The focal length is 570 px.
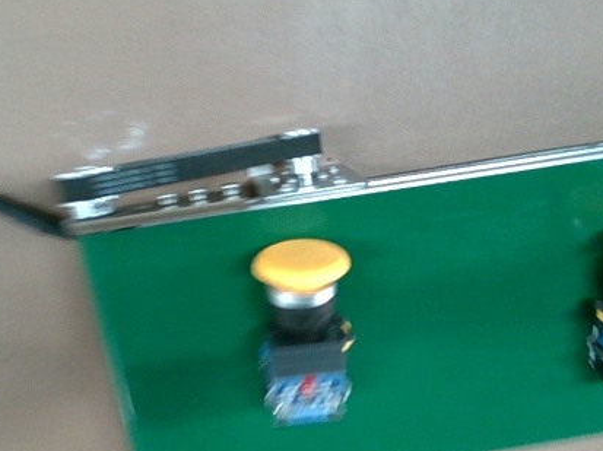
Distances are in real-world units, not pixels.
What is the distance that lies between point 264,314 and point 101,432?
16.0cm

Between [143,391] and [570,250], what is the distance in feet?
0.701

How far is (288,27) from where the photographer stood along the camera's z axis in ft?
0.987

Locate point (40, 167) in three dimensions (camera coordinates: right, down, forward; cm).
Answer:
(-14.2, -3.2, 29.7)

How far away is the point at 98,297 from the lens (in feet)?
0.831

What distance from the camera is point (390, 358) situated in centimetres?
27.5

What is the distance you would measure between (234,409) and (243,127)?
148 mm

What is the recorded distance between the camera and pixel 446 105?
324 millimetres

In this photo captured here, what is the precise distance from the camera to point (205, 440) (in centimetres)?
27.3

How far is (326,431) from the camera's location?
0.278 m

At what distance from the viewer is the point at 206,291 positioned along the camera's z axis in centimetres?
25.7

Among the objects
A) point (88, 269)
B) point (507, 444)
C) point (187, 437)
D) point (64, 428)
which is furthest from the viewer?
point (64, 428)

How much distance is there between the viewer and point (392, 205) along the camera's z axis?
0.846 feet

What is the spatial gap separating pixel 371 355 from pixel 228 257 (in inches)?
3.32

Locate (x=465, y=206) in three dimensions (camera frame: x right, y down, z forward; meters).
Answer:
(0.073, -0.008, 0.263)

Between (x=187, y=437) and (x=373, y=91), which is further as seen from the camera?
(x=373, y=91)

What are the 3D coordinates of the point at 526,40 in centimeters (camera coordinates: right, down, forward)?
(12.1, -10.0, 32.2)

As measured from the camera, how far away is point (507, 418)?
0.290 m

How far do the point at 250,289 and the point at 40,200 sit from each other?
135mm

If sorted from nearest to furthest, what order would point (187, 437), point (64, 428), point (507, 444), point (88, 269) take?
point (88, 269)
point (187, 437)
point (507, 444)
point (64, 428)

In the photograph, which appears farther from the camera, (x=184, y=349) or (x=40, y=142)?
(x=40, y=142)

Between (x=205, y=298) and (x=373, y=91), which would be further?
(x=373, y=91)

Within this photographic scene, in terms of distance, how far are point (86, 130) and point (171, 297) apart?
0.355 feet
